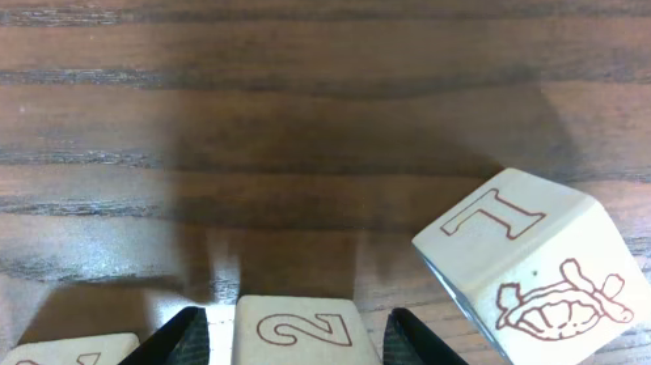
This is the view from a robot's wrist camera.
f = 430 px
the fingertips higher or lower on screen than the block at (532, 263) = lower
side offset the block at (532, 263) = right: 44 millimetres
